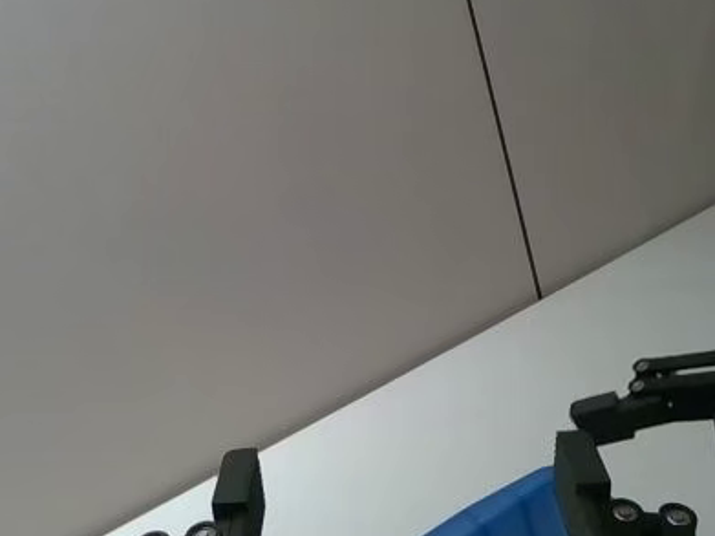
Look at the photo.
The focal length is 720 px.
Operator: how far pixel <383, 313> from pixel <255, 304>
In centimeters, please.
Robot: 10.9 centimeters.
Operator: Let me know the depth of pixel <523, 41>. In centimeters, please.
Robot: 59.5 centimeters.
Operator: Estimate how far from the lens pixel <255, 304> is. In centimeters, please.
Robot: 53.4 centimeters.
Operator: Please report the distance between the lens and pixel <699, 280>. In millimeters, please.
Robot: 602 millimeters.
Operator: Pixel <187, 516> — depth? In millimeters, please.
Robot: 500 millimeters.
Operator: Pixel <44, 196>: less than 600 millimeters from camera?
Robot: Yes.
